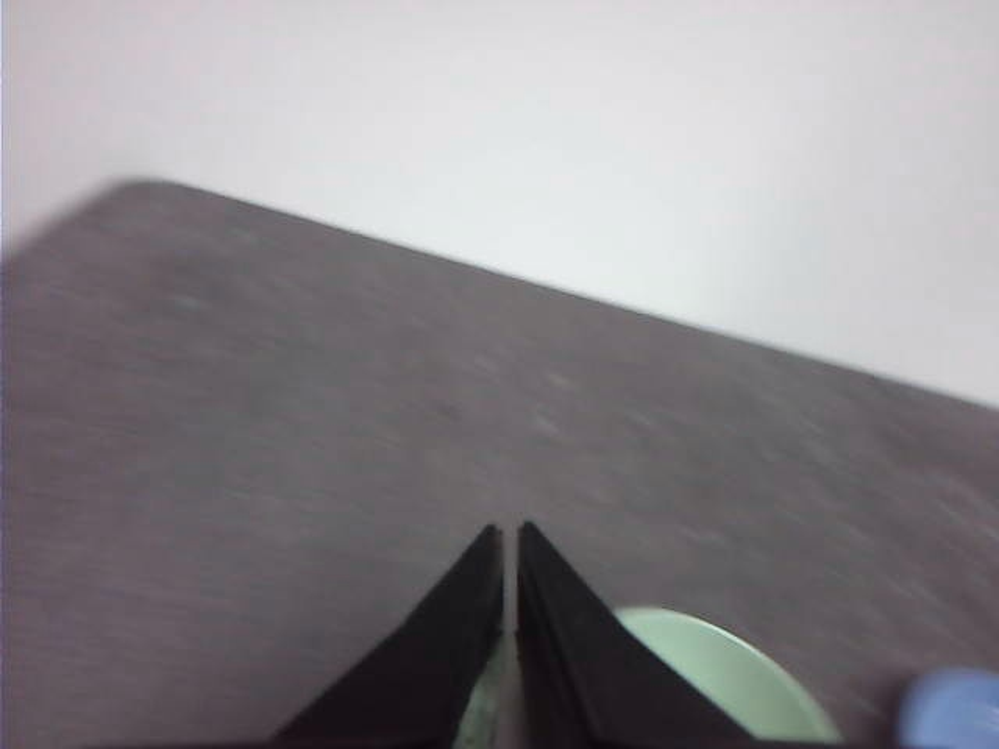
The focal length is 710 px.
**Question:** What lateral correction lines the TCP up with the blue plate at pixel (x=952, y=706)?
**Answer:** right 10.2 inches

**Question:** You're trying to reach the green bowl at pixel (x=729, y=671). Move left or right?
**Answer:** right

**Question:** if the hand moves 11 inches straight ahead, does it still fall short of the green bowl
**Answer:** no

**Question:** The blue plate: still ahead of the fingertips after they advance 20 inches in the direction they face?
**Answer:** no

